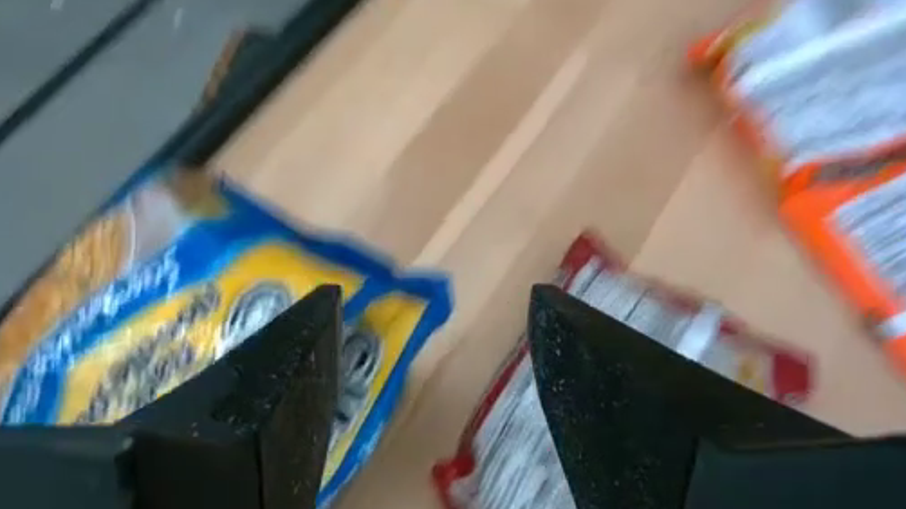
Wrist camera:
Laterally, the red packet located at (x=522, y=444) lies away from the gripper tips by 48 millimeters to the right.
Ignoring sideways offset, the red packet located at (x=522, y=444) is ahead of the fingertips along the tool axis by 93 millimeters.
